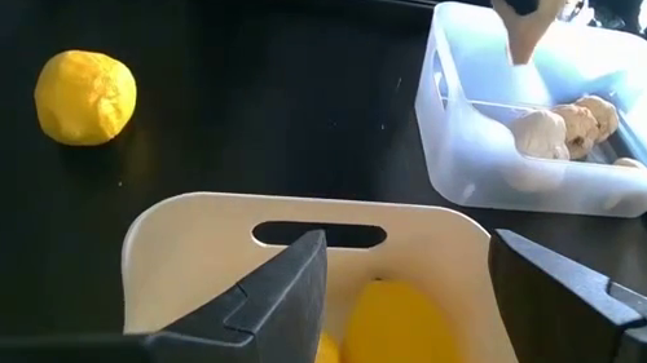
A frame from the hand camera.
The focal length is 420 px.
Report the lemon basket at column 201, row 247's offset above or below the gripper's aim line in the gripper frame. 3.3 cm down
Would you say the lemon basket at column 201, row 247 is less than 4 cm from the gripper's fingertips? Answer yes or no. No
